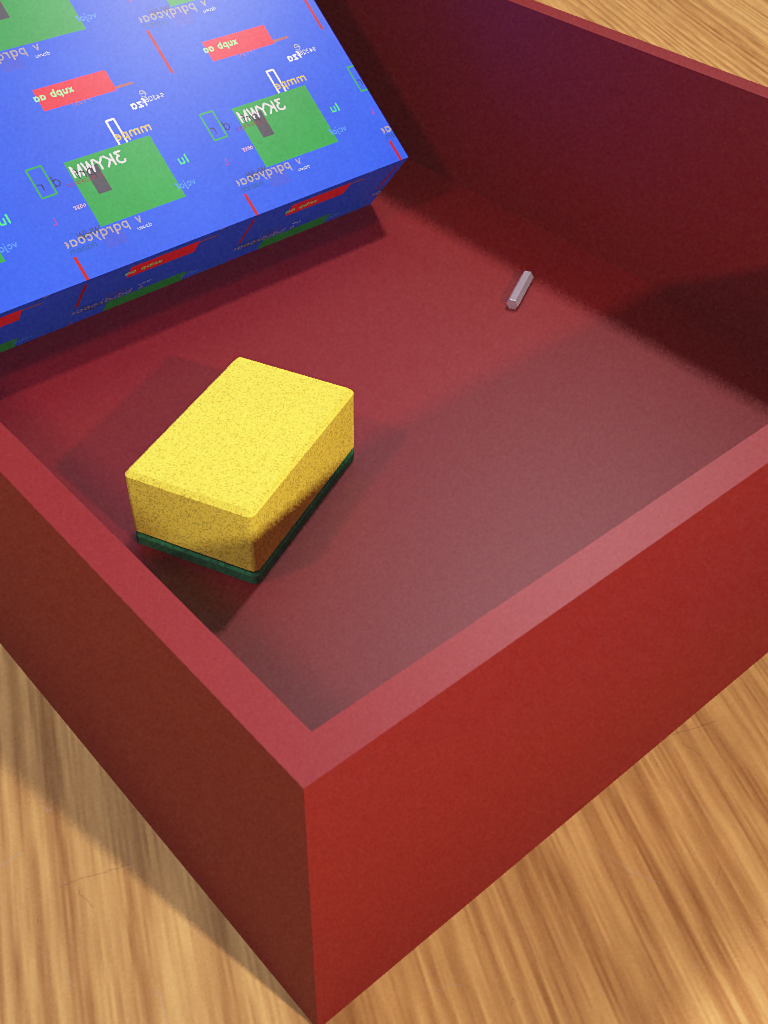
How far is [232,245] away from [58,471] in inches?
7.05

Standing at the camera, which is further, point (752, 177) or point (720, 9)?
point (720, 9)

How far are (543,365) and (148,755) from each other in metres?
0.310

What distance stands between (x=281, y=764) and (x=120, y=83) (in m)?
0.440

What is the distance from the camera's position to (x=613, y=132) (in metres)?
0.603

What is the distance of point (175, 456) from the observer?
456mm

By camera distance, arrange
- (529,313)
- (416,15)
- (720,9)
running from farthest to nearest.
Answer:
1. (720,9)
2. (416,15)
3. (529,313)

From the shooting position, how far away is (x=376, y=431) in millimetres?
531

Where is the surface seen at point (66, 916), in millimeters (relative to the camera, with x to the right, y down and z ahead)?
(-98, 125, 357)

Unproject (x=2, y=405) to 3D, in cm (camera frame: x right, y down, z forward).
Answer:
(-17.9, -5.0, 54.2)

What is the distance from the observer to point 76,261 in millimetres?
547

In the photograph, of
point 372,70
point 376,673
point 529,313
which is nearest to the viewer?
point 376,673

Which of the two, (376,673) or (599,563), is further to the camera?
(376,673)

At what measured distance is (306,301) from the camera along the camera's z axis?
2.008 ft

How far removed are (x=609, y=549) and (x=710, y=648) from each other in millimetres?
103

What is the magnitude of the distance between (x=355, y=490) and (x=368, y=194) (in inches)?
9.64

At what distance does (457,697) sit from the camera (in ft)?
0.914

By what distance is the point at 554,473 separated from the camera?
51.1 cm

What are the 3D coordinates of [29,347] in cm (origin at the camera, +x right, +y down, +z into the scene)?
(-17.7, -8.2, 57.7)

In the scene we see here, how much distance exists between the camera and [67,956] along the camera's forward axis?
0.347 m

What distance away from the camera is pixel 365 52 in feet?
2.379

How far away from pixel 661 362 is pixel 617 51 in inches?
6.21

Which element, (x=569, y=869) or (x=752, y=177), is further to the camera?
(x=752, y=177)
